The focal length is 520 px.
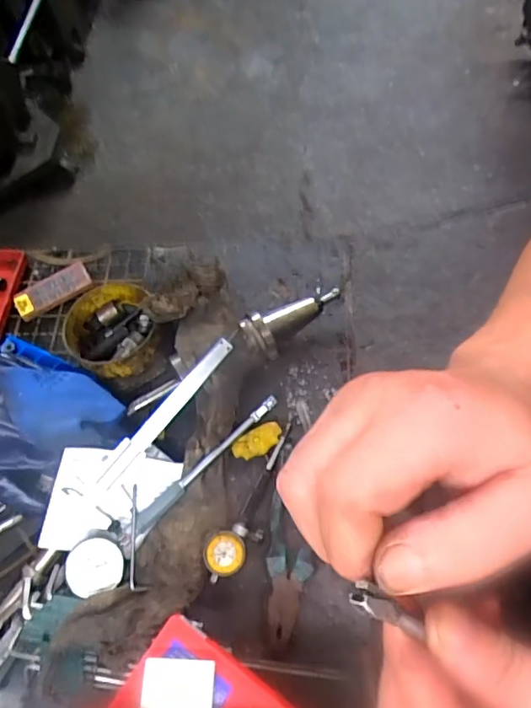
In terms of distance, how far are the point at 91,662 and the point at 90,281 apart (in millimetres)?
439

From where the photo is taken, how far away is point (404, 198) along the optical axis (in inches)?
67.39

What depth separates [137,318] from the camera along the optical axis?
63.0cm

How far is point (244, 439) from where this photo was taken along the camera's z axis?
563 millimetres

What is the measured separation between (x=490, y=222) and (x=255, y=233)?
2.400 ft

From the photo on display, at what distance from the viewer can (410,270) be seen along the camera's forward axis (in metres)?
1.365

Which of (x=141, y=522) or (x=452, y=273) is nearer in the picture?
(x=141, y=522)

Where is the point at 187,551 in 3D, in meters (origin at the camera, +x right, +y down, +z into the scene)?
(-0.078, 0.197, 0.520)

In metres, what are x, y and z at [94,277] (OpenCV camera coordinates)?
(-0.227, -0.101, 0.693)

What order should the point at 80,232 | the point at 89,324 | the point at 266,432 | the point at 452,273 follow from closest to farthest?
the point at 266,432 → the point at 89,324 → the point at 452,273 → the point at 80,232

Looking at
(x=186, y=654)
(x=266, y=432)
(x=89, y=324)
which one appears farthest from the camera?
(x=89, y=324)

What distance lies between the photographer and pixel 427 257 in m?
1.537

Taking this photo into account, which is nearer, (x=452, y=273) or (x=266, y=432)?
(x=266, y=432)

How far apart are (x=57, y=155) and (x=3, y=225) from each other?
306 mm

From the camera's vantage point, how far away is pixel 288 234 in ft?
5.540

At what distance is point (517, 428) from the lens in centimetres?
18.6

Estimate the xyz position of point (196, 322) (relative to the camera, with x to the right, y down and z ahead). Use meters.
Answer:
(-0.078, -0.036, 0.591)

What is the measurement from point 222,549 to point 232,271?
0.333m

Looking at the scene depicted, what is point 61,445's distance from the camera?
514mm

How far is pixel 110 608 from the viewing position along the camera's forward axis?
47.9 centimetres

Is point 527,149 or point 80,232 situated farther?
point 80,232

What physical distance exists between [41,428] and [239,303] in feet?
0.901

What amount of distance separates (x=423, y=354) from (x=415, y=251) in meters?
0.364
